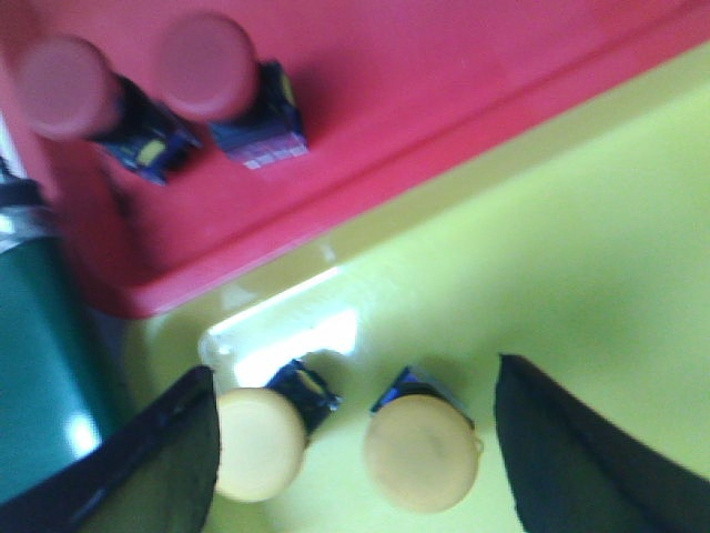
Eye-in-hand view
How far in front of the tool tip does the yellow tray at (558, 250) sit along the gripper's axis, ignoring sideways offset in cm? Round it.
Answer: about 14 cm
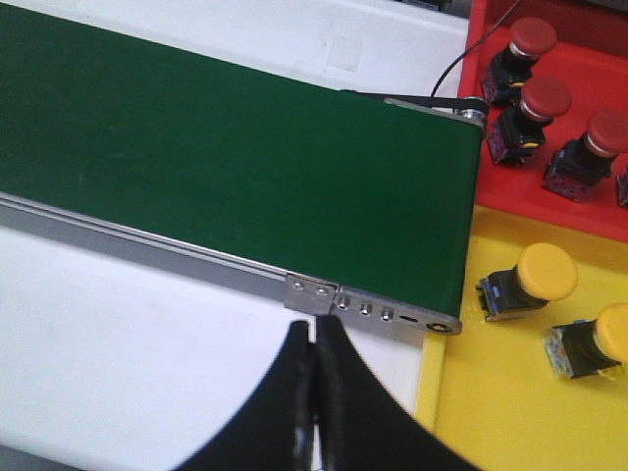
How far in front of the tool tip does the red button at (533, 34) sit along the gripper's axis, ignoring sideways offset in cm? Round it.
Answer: about 33 cm
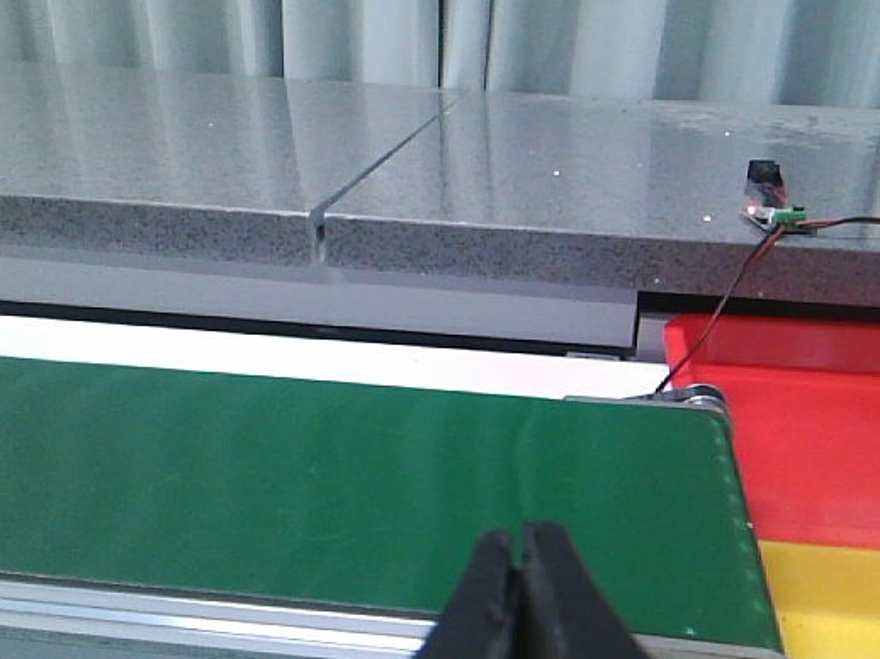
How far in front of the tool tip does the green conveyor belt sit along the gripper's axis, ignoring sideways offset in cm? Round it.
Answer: about 19 cm
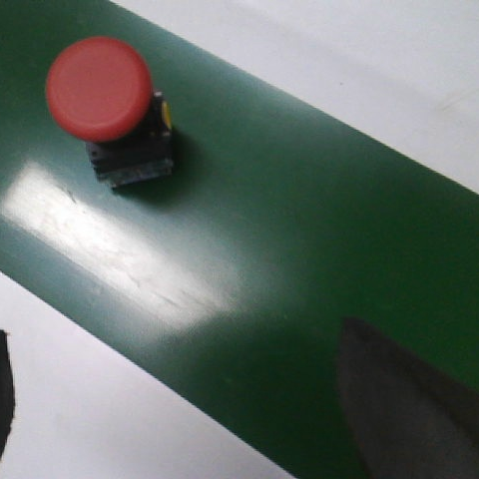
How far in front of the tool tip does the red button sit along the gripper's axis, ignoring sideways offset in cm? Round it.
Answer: about 8 cm
